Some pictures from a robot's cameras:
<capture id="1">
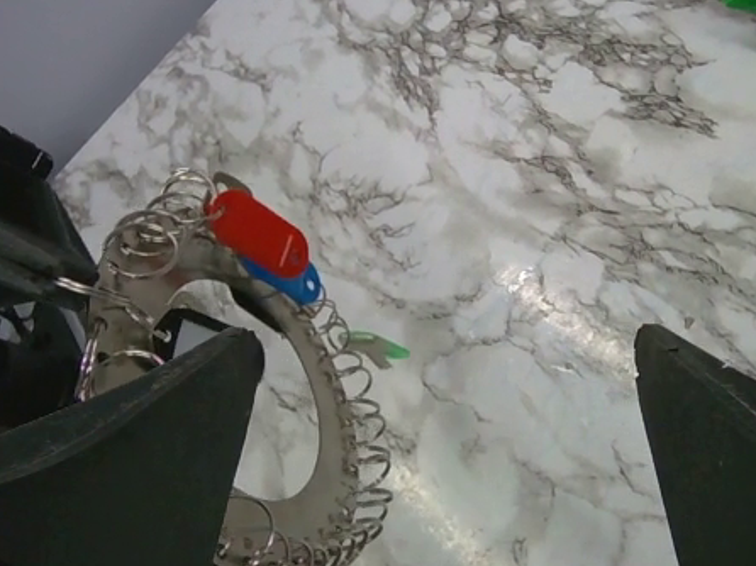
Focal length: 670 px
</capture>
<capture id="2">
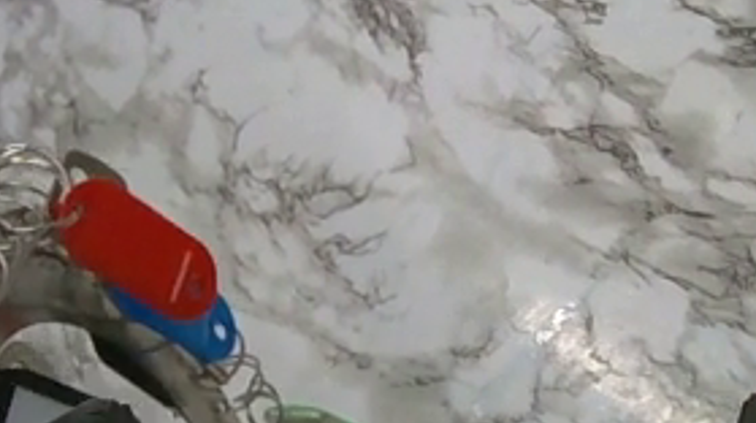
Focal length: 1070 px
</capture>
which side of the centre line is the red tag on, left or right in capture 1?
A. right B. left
B. left
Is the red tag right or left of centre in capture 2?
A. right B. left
B. left
